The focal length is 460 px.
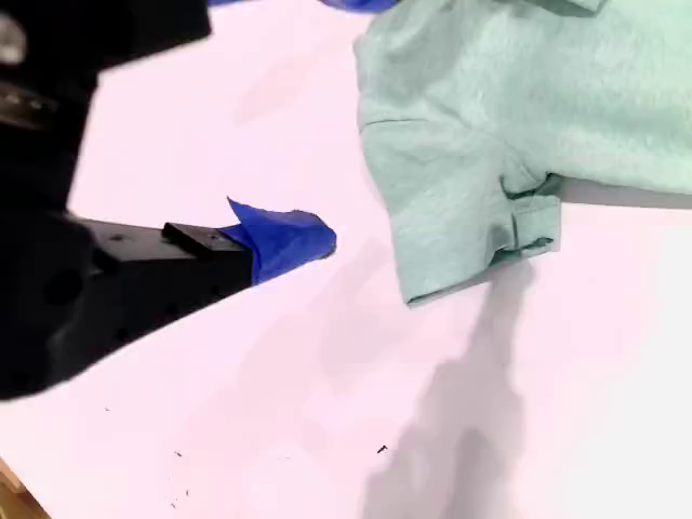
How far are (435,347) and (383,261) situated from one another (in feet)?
0.140

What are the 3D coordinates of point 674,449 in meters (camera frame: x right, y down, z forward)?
(0.076, 0.055, 0.120)

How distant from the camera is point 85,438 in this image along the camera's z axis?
29.4 centimetres

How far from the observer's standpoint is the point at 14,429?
34.4cm

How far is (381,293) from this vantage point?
0.602ft

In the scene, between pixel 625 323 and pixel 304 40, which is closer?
pixel 625 323

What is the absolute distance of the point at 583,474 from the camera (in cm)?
13.1

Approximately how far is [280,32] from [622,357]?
0.237m

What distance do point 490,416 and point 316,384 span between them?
7.7 centimetres

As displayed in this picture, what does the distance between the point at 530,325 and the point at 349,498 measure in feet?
0.327

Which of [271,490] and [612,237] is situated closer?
[612,237]

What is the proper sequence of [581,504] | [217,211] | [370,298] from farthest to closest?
1. [217,211]
2. [370,298]
3. [581,504]

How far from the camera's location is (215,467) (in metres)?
0.225

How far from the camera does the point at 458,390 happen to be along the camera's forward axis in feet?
0.519

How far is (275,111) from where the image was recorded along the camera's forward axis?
0.248 m

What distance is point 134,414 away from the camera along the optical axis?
0.272 metres

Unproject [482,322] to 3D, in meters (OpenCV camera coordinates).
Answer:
(0.038, 0.027, 0.157)

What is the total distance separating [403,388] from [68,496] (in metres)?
0.254

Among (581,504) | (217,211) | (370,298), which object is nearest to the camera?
(581,504)

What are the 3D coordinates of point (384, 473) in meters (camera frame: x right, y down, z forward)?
(0.005, 0.088, 0.170)

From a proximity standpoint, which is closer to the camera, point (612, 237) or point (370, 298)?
point (612, 237)

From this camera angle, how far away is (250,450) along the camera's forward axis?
21.3 centimetres

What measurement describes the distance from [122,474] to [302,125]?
23.3cm
